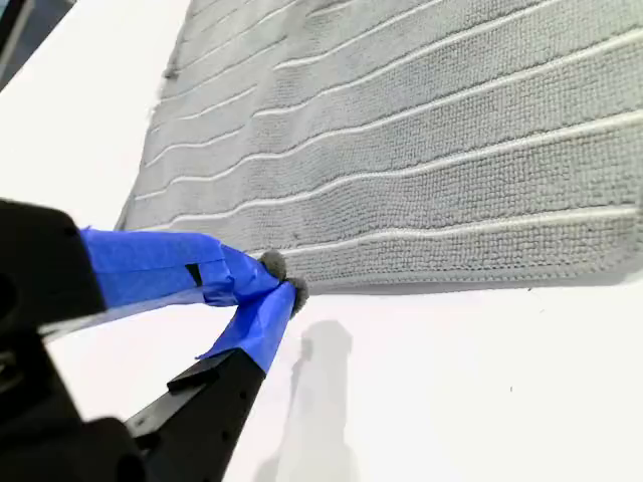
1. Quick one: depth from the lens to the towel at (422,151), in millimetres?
154
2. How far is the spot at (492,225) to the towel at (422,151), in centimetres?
4
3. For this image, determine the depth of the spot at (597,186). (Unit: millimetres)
118
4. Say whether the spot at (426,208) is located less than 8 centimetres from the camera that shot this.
no
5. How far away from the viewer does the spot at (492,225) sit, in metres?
0.13
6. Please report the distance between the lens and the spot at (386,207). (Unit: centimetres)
16
